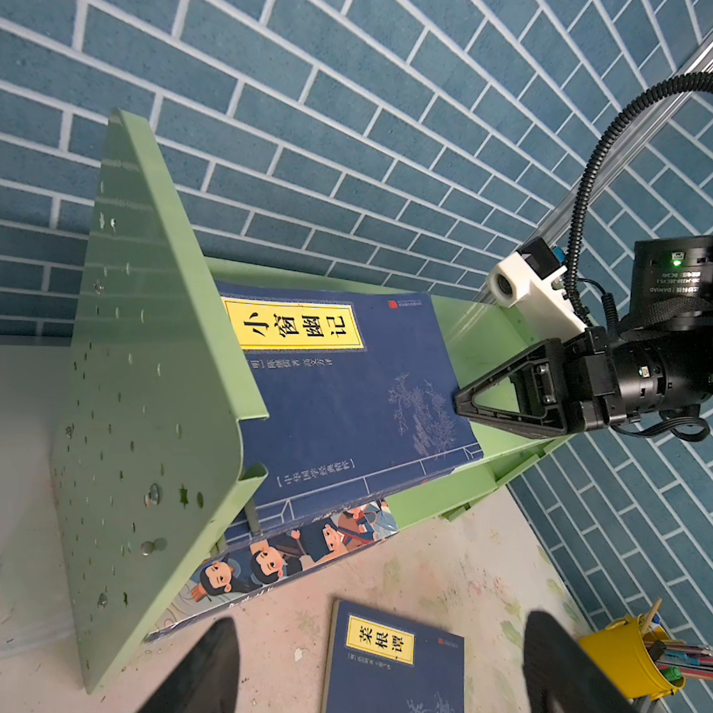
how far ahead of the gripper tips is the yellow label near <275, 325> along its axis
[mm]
~181 millimeters
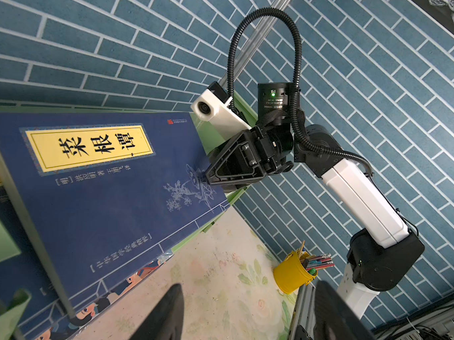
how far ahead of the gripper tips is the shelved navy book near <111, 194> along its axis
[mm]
~99 millimeters
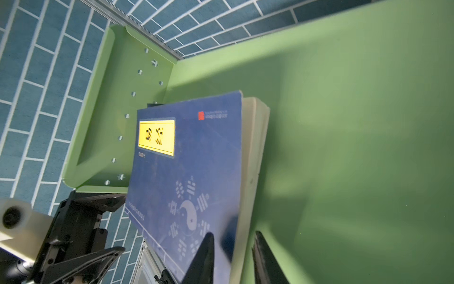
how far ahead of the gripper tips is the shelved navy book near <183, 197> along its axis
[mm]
~34 millimeters
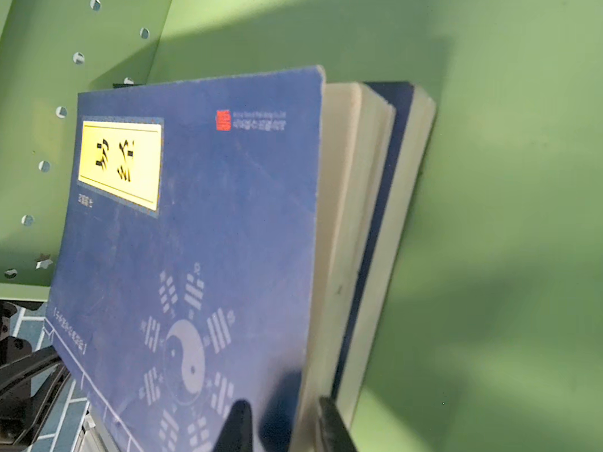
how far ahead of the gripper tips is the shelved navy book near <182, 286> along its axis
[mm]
~42 millimeters
